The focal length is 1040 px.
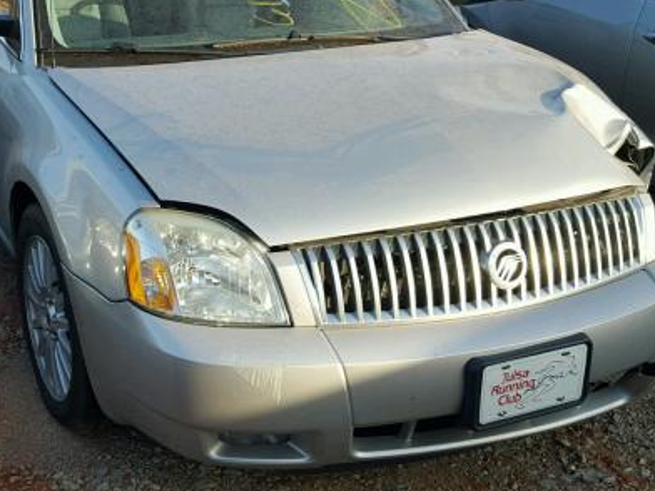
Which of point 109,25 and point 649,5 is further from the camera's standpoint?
point 649,5

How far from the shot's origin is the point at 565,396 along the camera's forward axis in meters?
2.70

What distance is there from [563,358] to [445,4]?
184cm

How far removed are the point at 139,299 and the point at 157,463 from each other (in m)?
0.78

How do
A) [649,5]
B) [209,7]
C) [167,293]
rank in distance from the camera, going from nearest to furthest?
1. [167,293]
2. [209,7]
3. [649,5]

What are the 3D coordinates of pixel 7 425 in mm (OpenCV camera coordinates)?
(-997, 560, 3232)

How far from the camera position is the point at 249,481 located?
9.96 ft

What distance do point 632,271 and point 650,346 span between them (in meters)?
0.21

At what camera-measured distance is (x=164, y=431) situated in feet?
8.51

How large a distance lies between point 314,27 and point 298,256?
1.41 meters

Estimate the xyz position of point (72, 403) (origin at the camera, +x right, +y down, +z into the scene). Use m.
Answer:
(-0.73, 0.45, 2.99)

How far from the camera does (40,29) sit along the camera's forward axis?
132 inches

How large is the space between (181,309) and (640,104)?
3.05m

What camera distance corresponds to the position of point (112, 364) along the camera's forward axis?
2.63 meters

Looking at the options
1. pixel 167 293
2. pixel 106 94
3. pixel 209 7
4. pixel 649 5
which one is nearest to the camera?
pixel 167 293

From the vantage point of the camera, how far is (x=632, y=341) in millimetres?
2784

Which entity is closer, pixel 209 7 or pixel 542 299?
pixel 542 299

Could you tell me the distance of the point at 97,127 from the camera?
2.85 m

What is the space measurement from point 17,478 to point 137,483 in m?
0.35

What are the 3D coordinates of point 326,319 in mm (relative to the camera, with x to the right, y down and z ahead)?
(-3, 177, 2507)

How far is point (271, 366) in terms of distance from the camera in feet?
7.92

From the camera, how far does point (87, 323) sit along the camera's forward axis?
8.80ft

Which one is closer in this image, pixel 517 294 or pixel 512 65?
pixel 517 294
